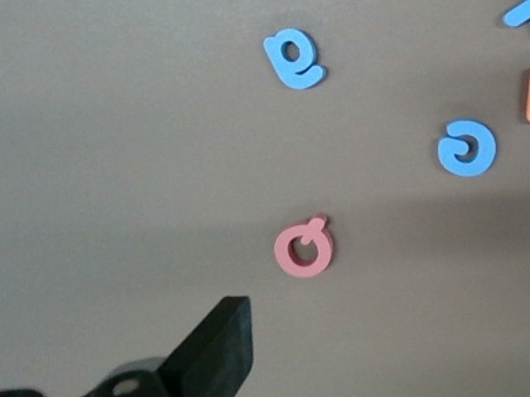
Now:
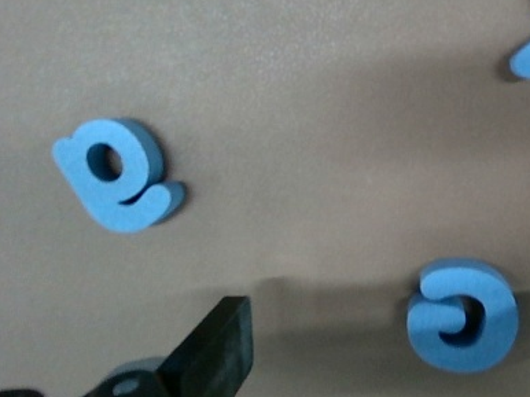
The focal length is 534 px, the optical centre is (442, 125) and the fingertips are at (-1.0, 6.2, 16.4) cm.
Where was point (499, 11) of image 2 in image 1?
out of view
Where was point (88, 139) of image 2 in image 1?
[283, 38]
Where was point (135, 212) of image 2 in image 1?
[303, 78]
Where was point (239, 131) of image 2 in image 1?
[358, 42]
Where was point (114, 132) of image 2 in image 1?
[297, 36]
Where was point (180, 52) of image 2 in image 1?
out of view
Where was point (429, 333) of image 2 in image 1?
[449, 153]
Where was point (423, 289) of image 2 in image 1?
[448, 130]
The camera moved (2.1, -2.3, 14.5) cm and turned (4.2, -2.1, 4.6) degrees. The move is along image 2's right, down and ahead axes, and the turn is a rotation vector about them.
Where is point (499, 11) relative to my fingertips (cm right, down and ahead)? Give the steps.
Match in image 1: out of view, so can't triangulate
Depth by eye ≈ 14.9 cm
Right of the camera = (x - centre x) * depth / focal length = (499 - 442) * 14.9 / 534 = 1.6 cm
Down from the camera = (y - centre y) * depth / focal length = (11 - 125) * 14.9 / 534 = -3.2 cm
Offset = (right, down, depth) - fingertips = (1.6, -3.2, 14.9) - (-1.0, 6.2, 16.4) = (2.6, -9.4, -1.5) cm
Between the fingers? no
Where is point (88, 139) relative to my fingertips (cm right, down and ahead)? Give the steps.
Match in image 1: (283, 38)
Lens distortion: small
With the camera's turn undone = (283, 38) rotated by (-4.2, 2.1, -4.6) degrees = (301, 90)
Parallax in x = 301 - 88 = 213 px
Pixels from centre = 301 - 442 = -141 px
Depth = (focal length * move right - pixels from centre * move ahead) / parallax = (534 * 2.1 - (-141) * 14.5) / 213 = (1121.4 - (-2044.5)) / 213 = 3165.9 / 213 = 14.9 cm
Right of the camera = (x - centre x) * depth / focal length = (88 - 442) * 14.9 / 534 = -9.9 cm
Down from the camera = (y - centre y) * depth / focal length = (139 - 125) * 14.9 / 534 = 0.4 cm
Offset = (right, down, depth) - fingertips = (-9.9, 0.4, 14.9) - (-1.0, 6.2, 16.4) = (-8.9, -5.8, -1.5) cm
Between the fingers? no
